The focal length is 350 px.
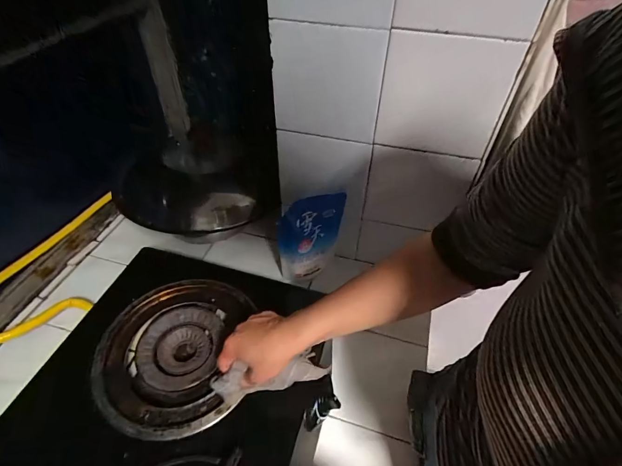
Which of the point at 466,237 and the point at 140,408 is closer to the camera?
the point at 466,237

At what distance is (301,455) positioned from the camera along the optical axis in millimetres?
478

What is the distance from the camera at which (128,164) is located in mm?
728

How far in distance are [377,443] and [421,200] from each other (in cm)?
36.2

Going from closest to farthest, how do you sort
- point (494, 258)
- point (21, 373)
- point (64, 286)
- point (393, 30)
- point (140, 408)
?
point (494, 258), point (393, 30), point (140, 408), point (21, 373), point (64, 286)

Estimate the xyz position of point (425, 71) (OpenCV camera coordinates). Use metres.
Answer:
(0.135, -0.191, 0.416)

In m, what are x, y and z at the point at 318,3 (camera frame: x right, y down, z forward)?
(0.010, -0.308, 0.473)

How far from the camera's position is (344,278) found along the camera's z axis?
718 millimetres

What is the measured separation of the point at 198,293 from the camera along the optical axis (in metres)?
0.559

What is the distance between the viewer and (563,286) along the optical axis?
20.2cm

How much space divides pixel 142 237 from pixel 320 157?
0.407 metres

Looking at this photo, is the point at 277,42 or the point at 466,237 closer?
the point at 466,237

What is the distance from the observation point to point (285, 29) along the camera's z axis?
429 mm

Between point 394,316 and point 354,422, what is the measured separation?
21.3cm

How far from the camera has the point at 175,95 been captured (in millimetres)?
859

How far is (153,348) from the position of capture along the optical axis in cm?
50.0

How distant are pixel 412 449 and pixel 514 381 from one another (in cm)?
33.2

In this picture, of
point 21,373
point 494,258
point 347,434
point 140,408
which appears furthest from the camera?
point 21,373

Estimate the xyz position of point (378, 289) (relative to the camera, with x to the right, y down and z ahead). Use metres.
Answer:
(0.076, 0.064, 0.397)

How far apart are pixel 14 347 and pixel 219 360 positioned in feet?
1.234

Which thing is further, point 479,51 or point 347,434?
point 347,434

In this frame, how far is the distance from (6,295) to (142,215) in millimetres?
264

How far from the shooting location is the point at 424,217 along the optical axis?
1.910 ft
